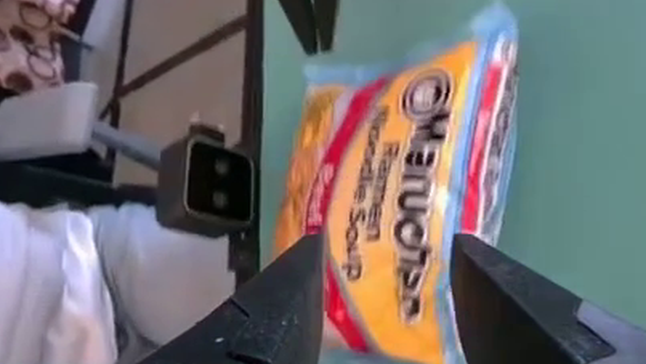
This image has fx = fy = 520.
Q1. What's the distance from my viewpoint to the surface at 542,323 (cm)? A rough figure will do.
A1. Approximately 7 centimeters.

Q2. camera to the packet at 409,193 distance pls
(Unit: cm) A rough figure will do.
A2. 18 centimeters from the camera.

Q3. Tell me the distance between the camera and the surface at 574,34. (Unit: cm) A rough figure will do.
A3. Looks like 21 centimeters.

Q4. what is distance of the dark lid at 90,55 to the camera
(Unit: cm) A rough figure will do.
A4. This image doesn't seem to have a dark lid in it.

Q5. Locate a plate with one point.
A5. I can't see the plate here.

